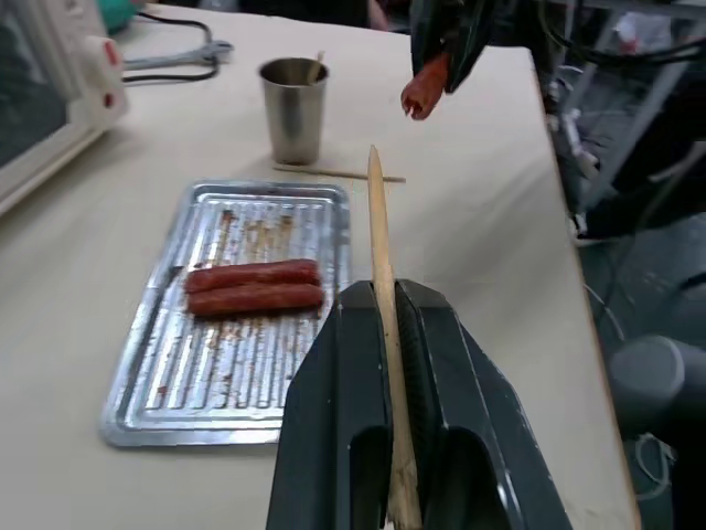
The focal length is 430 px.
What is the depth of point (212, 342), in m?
0.265
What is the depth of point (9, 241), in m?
0.324
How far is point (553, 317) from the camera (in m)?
0.305
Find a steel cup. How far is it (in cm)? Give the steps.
Location: (292, 109)
Opposite edges: (291, 57), (304, 165)
Size in the image = sqrt((304 - 291)^2 + (165 - 57)^2) = 109 px
True size ≈ 9.8 cm
Depth = focal length * true size / size in the image = 430 * 9.8 / 109 = 38.7 cm
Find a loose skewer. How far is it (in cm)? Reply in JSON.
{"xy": [337, 172], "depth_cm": 41.3}
